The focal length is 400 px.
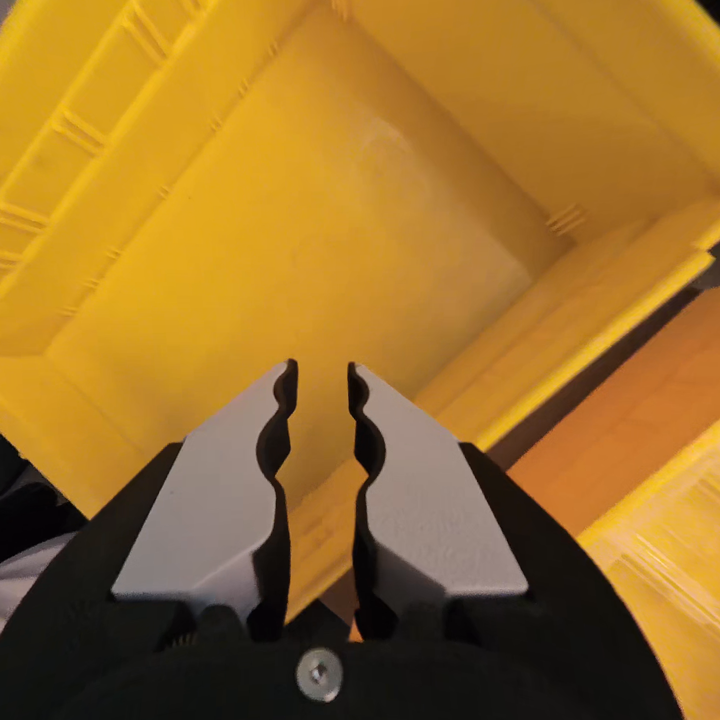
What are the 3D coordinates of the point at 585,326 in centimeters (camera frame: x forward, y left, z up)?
(13.9, -7.2, 0.9)

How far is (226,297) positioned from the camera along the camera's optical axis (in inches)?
9.22

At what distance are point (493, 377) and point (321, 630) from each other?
0.210 m

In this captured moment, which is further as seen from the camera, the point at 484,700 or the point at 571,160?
the point at 571,160

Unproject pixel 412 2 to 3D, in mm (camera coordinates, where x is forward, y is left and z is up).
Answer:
(182, -20, 145)

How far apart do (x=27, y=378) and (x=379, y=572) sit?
24.6 cm

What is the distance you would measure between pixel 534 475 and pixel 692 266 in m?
0.112

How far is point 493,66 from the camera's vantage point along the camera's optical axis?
177 millimetres

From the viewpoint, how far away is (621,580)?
0.761 ft

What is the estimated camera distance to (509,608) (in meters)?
0.060

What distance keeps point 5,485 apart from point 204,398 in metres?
0.329

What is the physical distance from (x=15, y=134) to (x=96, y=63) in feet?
0.134

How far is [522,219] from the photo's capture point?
0.738ft

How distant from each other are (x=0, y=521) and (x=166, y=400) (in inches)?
18.88

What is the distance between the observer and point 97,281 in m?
0.232

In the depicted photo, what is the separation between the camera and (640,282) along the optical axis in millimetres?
136

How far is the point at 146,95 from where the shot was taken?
179 millimetres

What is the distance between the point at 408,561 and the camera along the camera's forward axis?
65 mm

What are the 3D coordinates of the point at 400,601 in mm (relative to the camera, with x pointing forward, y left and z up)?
(68, -7, -44)
